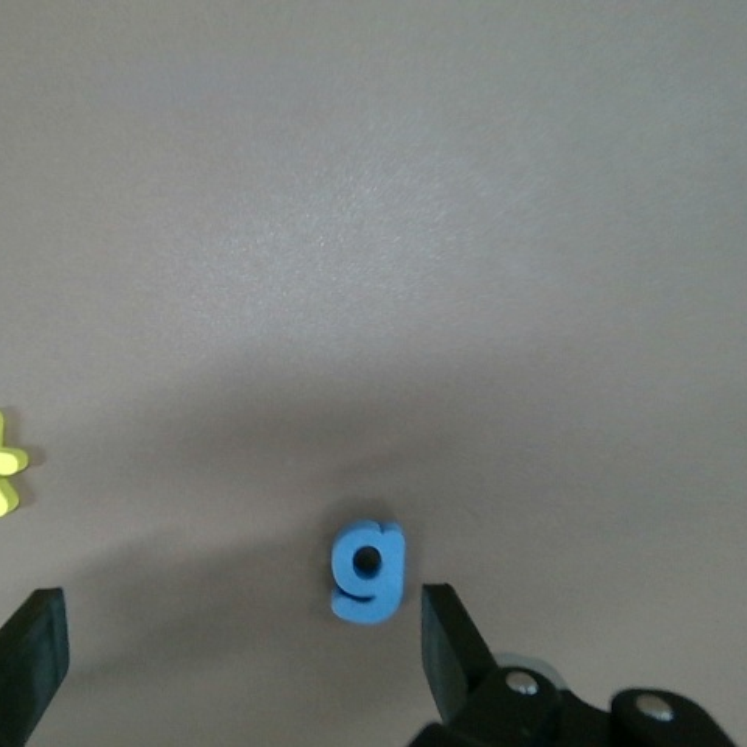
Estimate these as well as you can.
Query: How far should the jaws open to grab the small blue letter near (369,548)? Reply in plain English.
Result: Just about 0.9 inches.
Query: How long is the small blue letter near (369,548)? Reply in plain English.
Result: around 1.3 inches
